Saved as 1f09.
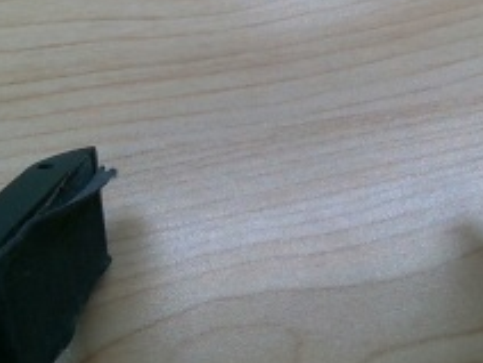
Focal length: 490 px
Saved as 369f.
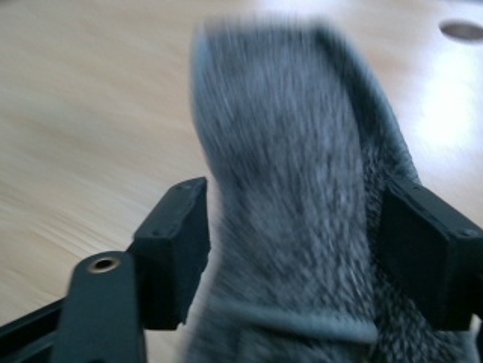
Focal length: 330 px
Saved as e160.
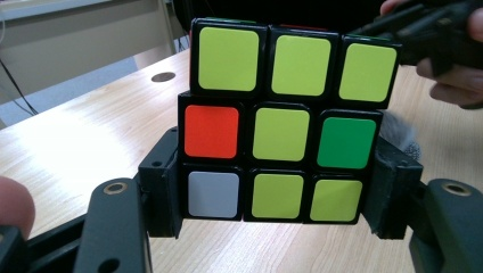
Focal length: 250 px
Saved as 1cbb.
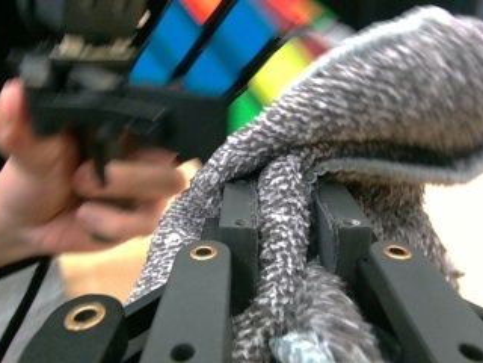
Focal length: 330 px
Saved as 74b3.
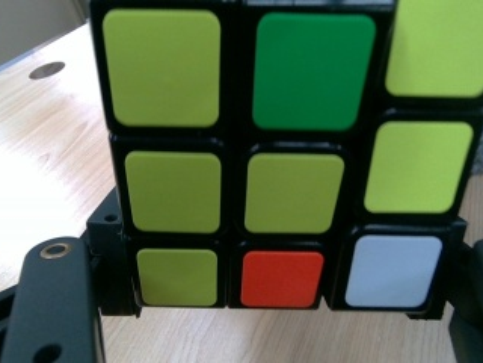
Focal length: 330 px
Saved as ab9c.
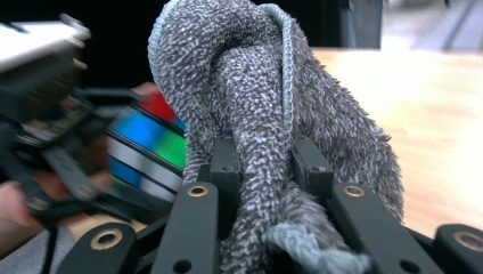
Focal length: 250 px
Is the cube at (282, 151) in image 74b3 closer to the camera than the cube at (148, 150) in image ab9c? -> yes
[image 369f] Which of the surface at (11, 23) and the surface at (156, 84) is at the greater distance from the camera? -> the surface at (11, 23)
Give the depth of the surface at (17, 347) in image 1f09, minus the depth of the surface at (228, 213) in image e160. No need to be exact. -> -22 mm
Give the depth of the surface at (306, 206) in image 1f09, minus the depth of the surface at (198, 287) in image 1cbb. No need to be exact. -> 44 mm
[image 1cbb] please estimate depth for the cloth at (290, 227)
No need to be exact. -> around 81 mm
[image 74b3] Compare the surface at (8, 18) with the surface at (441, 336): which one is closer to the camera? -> the surface at (441, 336)
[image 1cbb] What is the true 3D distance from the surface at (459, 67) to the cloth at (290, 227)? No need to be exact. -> around 68 mm
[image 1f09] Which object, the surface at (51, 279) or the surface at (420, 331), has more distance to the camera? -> the surface at (420, 331)
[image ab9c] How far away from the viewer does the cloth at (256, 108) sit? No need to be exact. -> around 90 mm
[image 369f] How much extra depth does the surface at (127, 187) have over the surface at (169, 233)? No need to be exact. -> around 148 mm
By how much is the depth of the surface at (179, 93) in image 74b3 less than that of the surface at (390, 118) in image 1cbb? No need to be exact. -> 42 mm
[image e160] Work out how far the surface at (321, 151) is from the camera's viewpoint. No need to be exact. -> around 80 mm
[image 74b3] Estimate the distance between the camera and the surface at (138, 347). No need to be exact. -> around 156 mm
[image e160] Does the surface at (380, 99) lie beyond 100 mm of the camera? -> no
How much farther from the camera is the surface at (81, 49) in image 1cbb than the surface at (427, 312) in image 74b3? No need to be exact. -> 80 mm
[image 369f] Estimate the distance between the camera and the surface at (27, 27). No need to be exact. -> around 389 mm
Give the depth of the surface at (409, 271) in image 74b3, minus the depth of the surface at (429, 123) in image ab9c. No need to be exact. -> -227 mm
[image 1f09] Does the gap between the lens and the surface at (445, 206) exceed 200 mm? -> no
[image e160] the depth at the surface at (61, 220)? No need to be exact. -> around 236 mm
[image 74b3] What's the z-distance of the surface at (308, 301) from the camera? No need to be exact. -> around 78 mm
